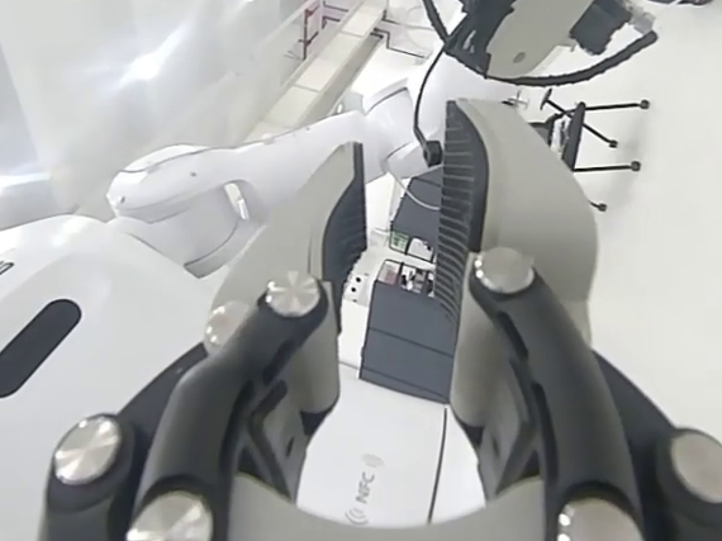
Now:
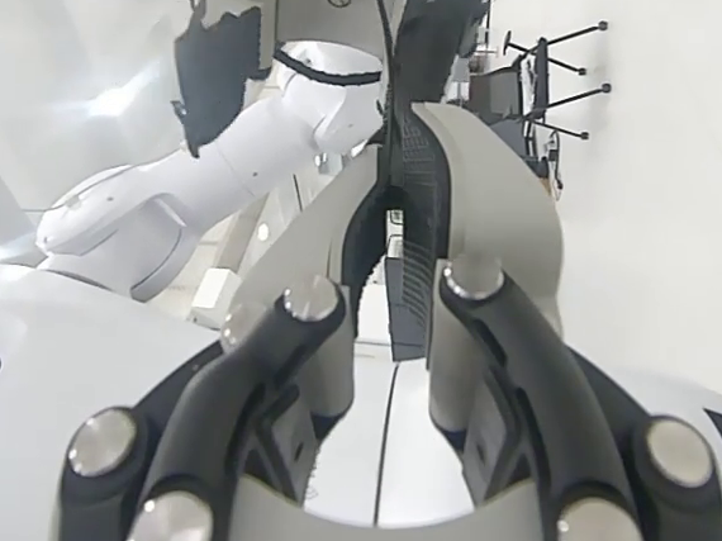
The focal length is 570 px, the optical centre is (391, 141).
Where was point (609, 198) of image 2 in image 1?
[613, 274]
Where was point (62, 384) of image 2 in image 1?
[135, 349]
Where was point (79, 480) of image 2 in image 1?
on the gripper
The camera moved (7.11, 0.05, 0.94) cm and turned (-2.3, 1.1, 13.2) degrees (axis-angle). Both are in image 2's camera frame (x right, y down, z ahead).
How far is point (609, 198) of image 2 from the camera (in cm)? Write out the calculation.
Match in image 1: (613, 274)
Lens distortion: small
Without the rotation = (613, 274) rotated by (2.3, -1.1, -13.2) degrees = (621, 197)
Shift in x = 621 − 609 = 12 px
Pixels from centre = 621 − 391 = 230 px
Depth = (focal length × move right − pixels from centre × move ahead) ÷ shift = (570 × 7.11 − 230 × 0.94) ÷ 12 = (4052.7 − 216.2) ÷ 12 = 3836.5 ÷ 12 = 319.7 cm
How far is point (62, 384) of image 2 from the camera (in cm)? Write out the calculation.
Match in image 1: (135, 349)
Lens distortion: small
Without the rotation = (135, 349) rotated by (2.3, -1.1, -13.2) degrees = (177, 379)
Shift in x = 177 − 62 = 115 px
Pixels from centre = 177 − 391 = -214 px
Depth = (focal length × move right − pixels from centre × move ahead) ÷ shift = (570 × 7.11 − (-214) × 0.94) ÷ 115 = (4052.7 − (-201.16)) ÷ 115 = 4253.86 ÷ 115 = 37.0 cm
